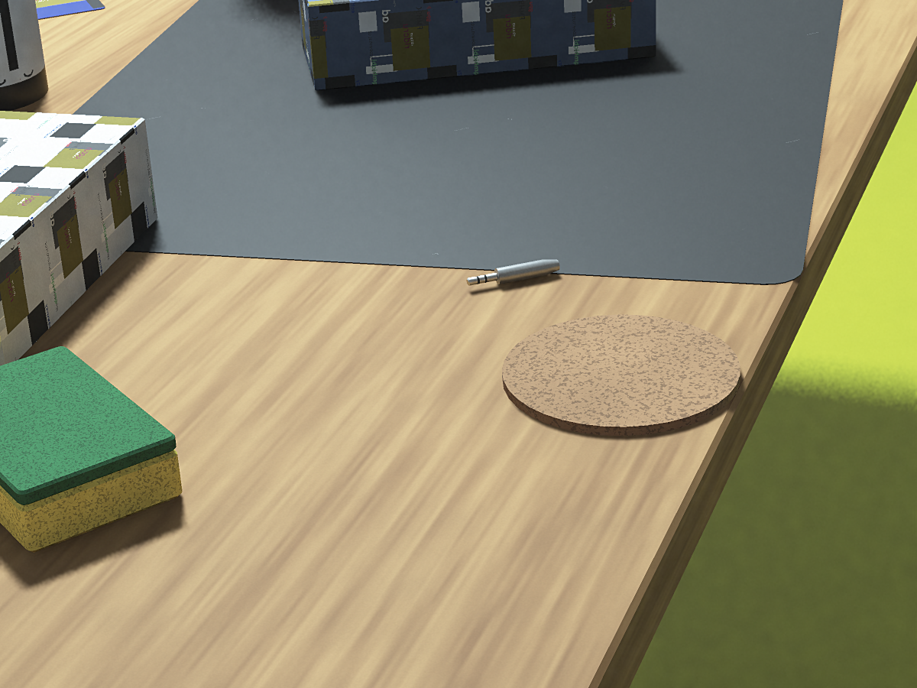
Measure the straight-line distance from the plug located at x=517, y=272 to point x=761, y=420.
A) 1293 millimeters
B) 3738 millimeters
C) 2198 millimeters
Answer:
A) 1293 millimeters
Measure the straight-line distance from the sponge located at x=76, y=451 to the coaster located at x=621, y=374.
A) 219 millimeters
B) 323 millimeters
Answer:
A) 219 millimeters
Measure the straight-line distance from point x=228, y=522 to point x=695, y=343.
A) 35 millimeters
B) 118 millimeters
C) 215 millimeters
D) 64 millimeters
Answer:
C) 215 millimeters
